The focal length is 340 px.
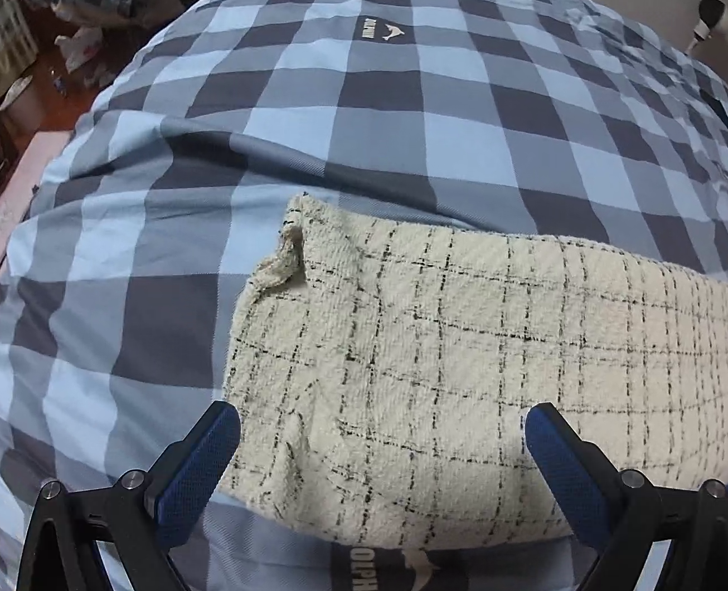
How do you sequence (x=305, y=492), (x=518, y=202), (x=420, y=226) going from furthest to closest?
(x=518, y=202) → (x=420, y=226) → (x=305, y=492)

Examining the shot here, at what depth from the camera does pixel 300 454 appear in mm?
145

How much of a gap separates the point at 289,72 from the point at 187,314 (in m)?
0.27

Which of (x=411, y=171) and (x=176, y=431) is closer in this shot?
(x=176, y=431)

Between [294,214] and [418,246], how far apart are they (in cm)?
7.1

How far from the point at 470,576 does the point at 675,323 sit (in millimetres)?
206

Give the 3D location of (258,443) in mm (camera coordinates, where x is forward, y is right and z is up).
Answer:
(152, -53, -72)

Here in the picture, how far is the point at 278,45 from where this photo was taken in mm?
324

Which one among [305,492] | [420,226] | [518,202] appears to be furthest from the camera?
[518,202]

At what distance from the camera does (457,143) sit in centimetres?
25.8

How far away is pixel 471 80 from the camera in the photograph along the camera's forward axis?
30.1cm

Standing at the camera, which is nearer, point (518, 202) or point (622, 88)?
point (518, 202)

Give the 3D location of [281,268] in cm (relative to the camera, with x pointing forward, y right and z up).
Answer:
(18.4, -4.5, 1.5)

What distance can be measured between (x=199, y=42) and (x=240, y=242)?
0.36 metres

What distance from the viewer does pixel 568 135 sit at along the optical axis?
274mm

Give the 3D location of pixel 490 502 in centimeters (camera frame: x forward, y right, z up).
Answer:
(12.9, 5.7, -9.5)

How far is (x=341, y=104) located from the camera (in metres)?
0.28

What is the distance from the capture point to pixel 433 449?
0.14 meters

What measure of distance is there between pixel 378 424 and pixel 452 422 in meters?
0.04

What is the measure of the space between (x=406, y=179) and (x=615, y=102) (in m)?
0.37

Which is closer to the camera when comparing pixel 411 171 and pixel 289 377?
pixel 289 377

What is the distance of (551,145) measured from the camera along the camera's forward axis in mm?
264

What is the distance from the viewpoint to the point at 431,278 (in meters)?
0.18
